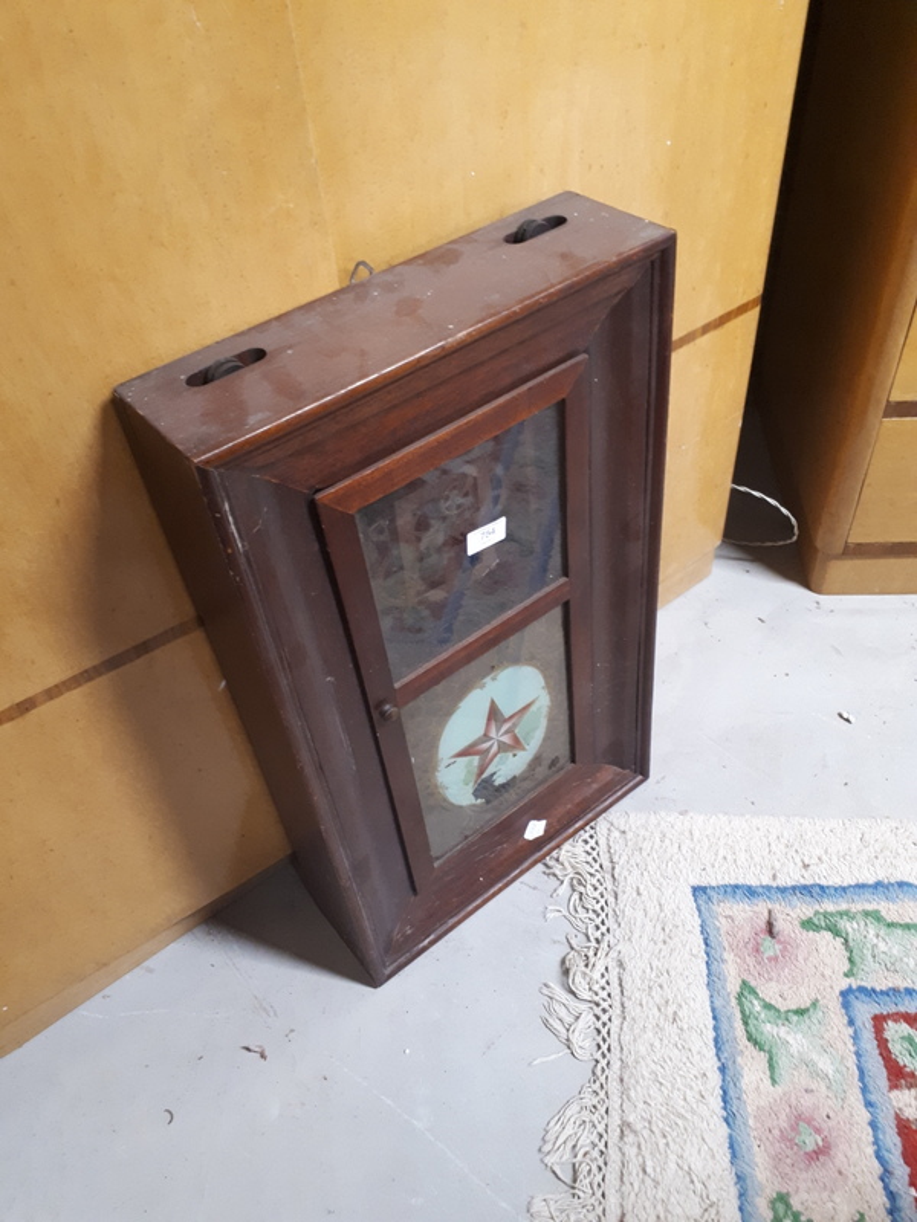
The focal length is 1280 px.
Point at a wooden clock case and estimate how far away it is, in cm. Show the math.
Location: (378, 437)
Endpoints: (353, 950), (482, 229)
Apparent size = sqrt((482 - 353)**2 + (950 - 229)**2) = 732 px
True size ~ 55.1 cm
Depth = focal length * true size / apparent size = 1280 * 55.1 / 732 = 96.3 cm
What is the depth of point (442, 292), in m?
0.93
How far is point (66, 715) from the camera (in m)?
1.00
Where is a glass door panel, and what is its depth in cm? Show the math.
Location: (473, 608)
Endpoints: (422, 883), (495, 402)
Apparent size = sqrt((495 - 422)**2 + (883 - 402)**2) = 487 px
True size ~ 39.9 cm
Depth = focal length * true size / apparent size = 1280 * 39.9 / 487 = 104.9 cm
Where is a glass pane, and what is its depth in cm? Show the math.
Location: (466, 541)
Endpoints: (387, 648), (561, 413)
Apparent size = sqrt((561 - 387)**2 + (648 - 413)**2) = 292 px
True size ~ 23.2 cm
Depth = focal length * true size / apparent size = 1280 * 23.2 / 292 = 101.7 cm
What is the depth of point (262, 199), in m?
0.90
